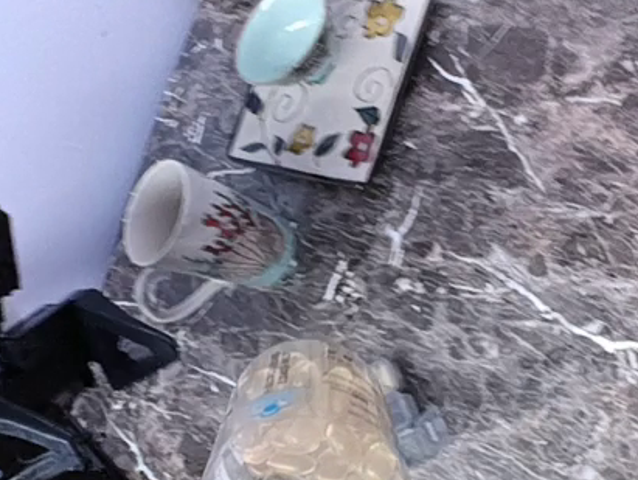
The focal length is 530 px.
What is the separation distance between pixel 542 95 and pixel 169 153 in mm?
503

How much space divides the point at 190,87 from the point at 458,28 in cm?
41.4

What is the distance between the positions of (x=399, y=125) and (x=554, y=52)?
0.151m

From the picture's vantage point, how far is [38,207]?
0.698 m

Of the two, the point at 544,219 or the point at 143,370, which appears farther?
the point at 544,219

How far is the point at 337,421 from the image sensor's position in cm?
11.6

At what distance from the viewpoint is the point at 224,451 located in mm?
113

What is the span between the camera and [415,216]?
429 millimetres

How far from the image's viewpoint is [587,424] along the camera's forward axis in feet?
0.985

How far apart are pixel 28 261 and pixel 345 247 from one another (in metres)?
0.502

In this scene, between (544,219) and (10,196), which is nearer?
(544,219)

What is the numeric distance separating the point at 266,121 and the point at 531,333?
0.358 meters

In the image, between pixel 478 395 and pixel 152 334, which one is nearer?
pixel 152 334

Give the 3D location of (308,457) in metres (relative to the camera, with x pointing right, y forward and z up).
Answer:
(-0.002, 0.103, -0.044)

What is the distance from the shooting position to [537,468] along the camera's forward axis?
0.313 meters

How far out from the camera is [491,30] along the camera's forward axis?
422 mm

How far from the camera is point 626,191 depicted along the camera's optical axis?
322mm

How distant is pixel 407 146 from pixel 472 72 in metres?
0.087

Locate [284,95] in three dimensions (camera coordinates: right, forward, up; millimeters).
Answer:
(-36, 559, 156)

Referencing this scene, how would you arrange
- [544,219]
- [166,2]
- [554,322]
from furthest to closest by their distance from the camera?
[166,2] > [544,219] > [554,322]

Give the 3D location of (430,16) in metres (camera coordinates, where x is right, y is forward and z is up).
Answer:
(0.107, 0.469, 0.213)

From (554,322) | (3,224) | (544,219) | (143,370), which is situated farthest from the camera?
(544,219)

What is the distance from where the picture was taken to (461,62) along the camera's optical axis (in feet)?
1.426
